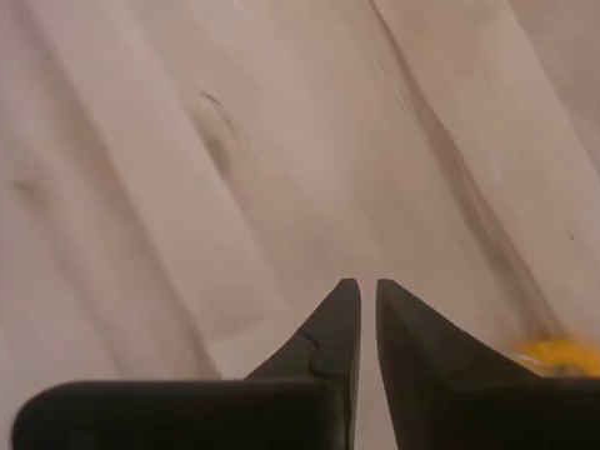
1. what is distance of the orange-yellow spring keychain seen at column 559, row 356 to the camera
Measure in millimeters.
159 mm
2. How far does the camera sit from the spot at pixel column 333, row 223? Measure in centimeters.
17.2 cm
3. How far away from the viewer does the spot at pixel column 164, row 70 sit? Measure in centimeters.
18.1 cm
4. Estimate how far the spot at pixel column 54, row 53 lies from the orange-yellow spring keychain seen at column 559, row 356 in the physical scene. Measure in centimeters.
25.5 cm
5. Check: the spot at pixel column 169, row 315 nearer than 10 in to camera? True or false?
True
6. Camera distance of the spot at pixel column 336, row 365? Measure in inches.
2.4 in
